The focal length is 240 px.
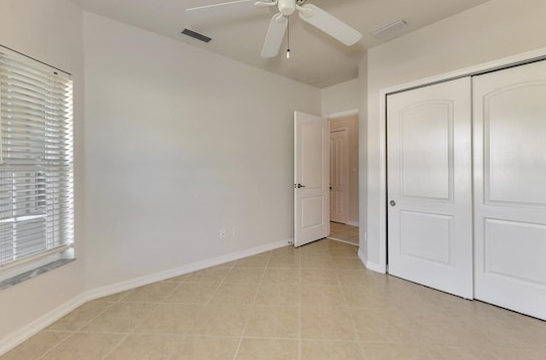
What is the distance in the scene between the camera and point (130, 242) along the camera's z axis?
256cm

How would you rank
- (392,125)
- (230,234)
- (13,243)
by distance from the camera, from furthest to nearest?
(230,234)
(392,125)
(13,243)

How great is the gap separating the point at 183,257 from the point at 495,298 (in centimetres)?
308

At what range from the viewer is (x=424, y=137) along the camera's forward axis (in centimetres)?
246

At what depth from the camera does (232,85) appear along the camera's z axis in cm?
319

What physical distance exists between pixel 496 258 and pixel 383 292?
1.01 meters

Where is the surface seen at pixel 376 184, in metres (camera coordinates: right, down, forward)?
(1.23, 0.05, 2.85)

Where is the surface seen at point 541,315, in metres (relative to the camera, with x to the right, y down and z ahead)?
(2.12, 1.06, 1.91)

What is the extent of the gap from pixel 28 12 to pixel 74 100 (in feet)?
2.14

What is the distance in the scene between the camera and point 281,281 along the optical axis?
2.70 meters

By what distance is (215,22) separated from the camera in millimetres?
2339

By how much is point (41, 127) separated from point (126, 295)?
65.0 inches

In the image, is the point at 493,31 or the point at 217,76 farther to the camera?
the point at 217,76

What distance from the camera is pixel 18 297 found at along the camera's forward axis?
1.81 meters

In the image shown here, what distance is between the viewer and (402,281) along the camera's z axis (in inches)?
104

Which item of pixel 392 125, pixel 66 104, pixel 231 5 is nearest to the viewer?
pixel 231 5

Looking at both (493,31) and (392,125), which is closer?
(493,31)

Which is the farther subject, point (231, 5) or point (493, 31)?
point (493, 31)

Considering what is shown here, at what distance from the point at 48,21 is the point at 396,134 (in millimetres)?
3339

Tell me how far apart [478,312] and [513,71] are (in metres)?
2.04

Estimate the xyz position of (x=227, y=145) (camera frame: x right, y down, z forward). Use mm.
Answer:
(-590, -464, 3182)

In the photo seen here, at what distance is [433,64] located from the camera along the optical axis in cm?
234

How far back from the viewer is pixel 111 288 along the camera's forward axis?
2.47 meters
